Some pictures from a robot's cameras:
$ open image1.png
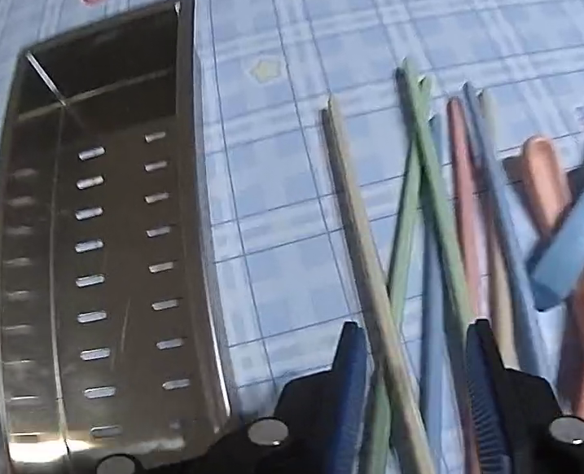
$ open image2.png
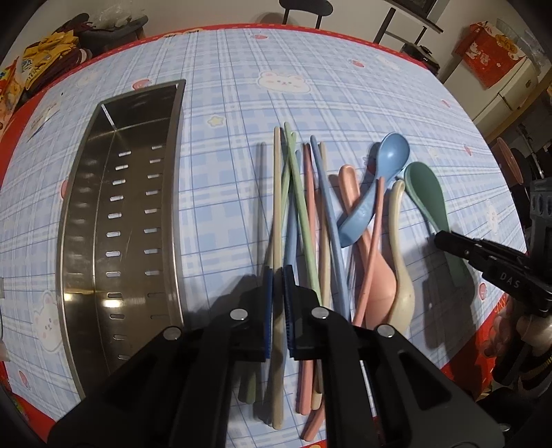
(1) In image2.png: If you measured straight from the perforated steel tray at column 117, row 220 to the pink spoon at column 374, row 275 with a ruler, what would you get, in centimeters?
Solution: 20.4 cm
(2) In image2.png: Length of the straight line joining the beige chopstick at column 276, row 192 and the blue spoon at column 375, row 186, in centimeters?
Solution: 8.2 cm
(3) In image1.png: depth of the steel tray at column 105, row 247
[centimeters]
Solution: 21.3 cm
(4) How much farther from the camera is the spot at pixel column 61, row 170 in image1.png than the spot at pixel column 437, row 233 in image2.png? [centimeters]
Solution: 6.6 cm
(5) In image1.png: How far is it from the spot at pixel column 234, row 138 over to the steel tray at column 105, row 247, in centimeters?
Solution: 7.6 cm
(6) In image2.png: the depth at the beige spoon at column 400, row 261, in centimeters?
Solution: 14.6 cm
